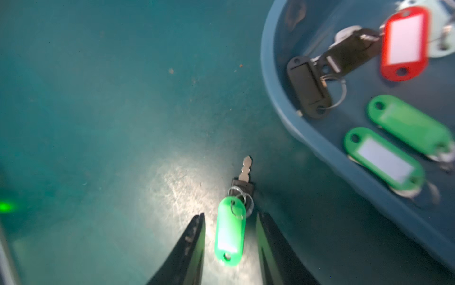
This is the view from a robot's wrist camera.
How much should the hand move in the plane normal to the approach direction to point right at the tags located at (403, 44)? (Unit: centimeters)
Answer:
In the gripper frame, pointing the fingers straight at the tags located at (403, 44) calls for a shift of 12.0 centimeters to the right and 9.2 centimeters up.
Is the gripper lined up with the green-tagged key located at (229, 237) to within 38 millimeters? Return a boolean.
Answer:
true
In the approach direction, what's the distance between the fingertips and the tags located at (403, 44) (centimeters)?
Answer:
6.7 centimeters forward.
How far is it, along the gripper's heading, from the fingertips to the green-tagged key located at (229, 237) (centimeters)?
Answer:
The green-tagged key located at (229, 237) is 0.8 centimeters ahead.
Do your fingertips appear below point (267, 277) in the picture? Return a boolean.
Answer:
False.
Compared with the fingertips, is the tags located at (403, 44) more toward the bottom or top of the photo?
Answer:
The tags located at (403, 44) is closer to the top edge than the fingertips.
